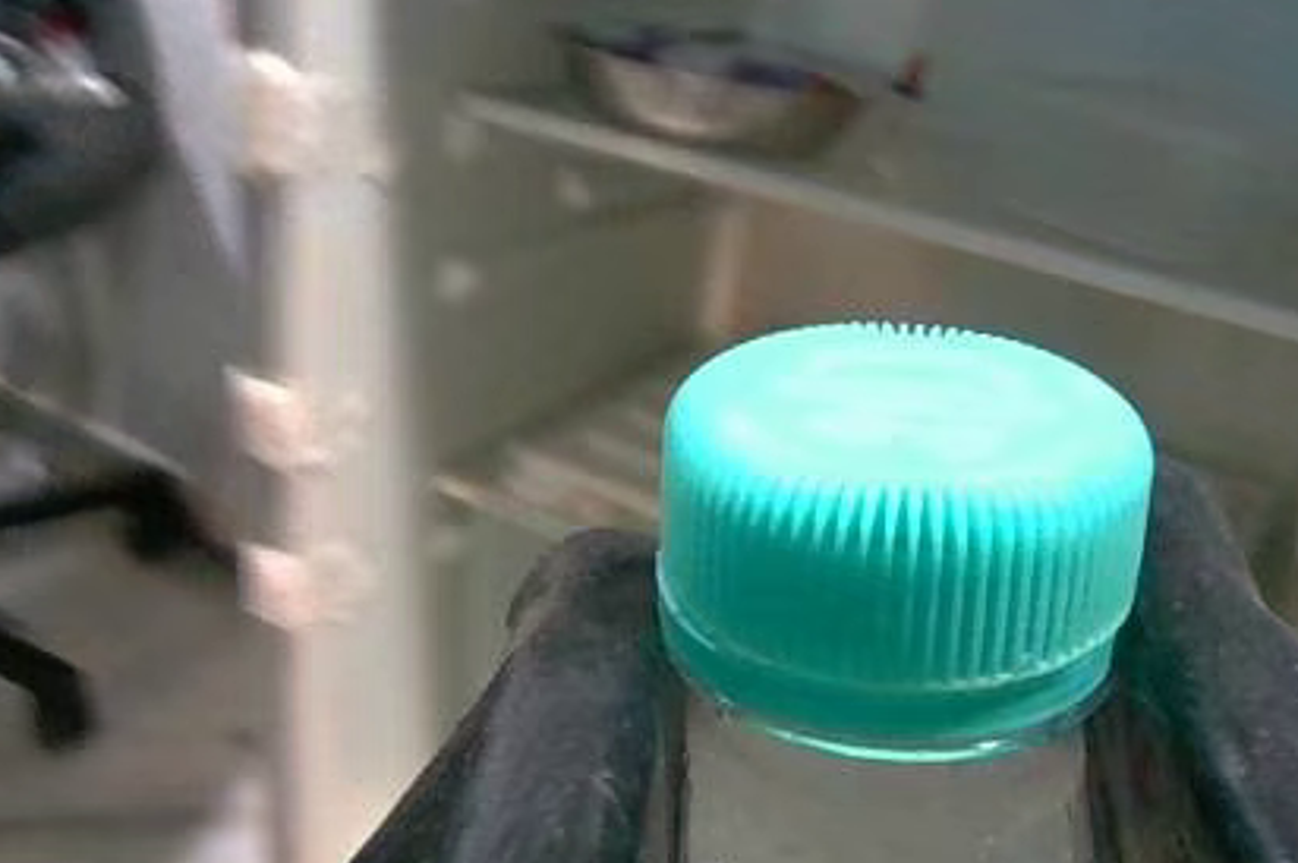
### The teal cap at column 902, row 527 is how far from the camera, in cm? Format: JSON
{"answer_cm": 6.4}

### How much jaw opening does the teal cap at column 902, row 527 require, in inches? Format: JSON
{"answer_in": 1.1}

